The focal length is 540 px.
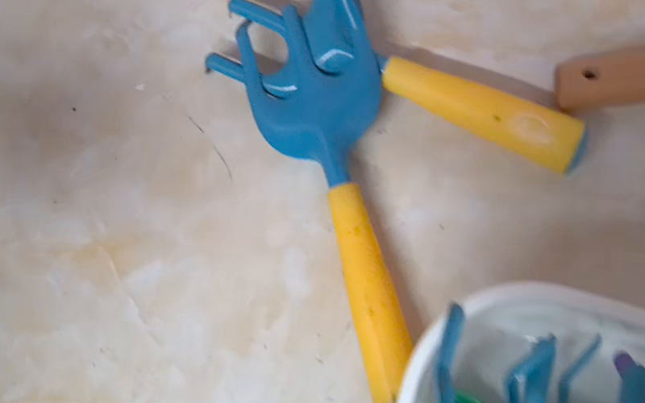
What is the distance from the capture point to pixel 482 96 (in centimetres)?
26.6

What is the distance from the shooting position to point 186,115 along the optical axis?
12.87 inches

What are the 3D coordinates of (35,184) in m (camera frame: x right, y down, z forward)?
(-0.181, -0.011, 0.340)

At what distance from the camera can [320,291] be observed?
288 millimetres

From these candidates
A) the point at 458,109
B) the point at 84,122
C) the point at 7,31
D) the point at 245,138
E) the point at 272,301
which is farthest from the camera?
the point at 7,31

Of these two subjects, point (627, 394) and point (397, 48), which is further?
point (397, 48)

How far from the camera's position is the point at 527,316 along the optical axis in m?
0.21

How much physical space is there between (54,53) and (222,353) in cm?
22.1

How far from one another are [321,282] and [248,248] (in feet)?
0.15

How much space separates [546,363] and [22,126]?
0.33 m

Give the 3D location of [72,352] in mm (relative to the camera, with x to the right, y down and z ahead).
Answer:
(-142, 80, 311)

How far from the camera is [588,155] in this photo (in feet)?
0.89

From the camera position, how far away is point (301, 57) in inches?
11.48

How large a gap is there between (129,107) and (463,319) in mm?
239

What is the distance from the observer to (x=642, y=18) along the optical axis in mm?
278

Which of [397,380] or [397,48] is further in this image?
[397,48]

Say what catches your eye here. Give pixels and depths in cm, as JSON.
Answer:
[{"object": "storage box", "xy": [546, 293], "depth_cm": 20.2}]

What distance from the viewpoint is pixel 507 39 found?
0.960 ft
